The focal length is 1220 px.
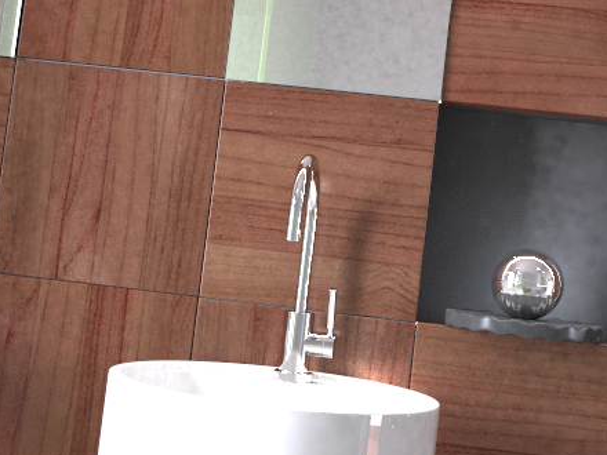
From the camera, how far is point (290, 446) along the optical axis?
136 cm

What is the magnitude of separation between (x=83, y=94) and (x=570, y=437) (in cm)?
86

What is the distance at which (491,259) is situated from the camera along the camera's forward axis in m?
1.85

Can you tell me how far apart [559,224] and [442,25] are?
1.17 feet

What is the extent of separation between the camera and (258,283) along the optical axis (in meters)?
1.78

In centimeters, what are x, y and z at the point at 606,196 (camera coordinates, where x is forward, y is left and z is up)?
(183, -46, 5)

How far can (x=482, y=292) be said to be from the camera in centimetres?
185

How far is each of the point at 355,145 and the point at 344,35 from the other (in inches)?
6.4

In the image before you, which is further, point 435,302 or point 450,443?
point 435,302

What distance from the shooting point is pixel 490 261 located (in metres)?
1.85

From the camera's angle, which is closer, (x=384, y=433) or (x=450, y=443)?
(x=384, y=433)

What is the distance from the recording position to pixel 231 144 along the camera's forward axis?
1.79 m

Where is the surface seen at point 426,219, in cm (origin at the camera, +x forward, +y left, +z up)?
(175, -18, 1)

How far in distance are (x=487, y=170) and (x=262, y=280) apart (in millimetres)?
385

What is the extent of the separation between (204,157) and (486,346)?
1.60ft

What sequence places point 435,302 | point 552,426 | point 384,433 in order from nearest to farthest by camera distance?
point 384,433 < point 552,426 < point 435,302

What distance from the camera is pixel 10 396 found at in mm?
1817

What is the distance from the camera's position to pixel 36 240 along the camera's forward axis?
71.6 inches

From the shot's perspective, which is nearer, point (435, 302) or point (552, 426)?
point (552, 426)

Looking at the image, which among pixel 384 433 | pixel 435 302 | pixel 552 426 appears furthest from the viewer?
pixel 435 302

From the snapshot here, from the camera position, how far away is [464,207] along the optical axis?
186 centimetres

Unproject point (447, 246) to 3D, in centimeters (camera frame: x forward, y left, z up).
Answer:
(186, -22, -3)

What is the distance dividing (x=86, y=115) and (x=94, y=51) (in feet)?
0.31
